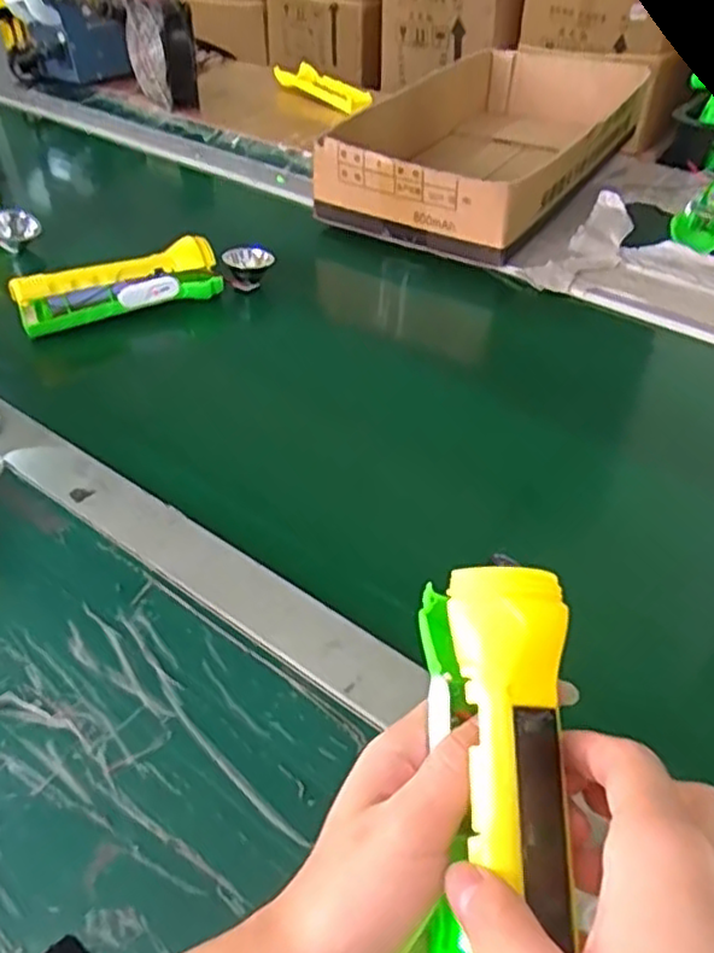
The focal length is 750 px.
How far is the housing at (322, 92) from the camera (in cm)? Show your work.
Opposite edges: (274, 66), (367, 107)
Physical span ~ 14.8 cm
Span in pixels = sqrt((367 - 274)**2 + (107 - 66)**2) = 102 px
Depth = focal length * physical span / span in pixels = 750 * 14.8 / 102 = 108.8 cm
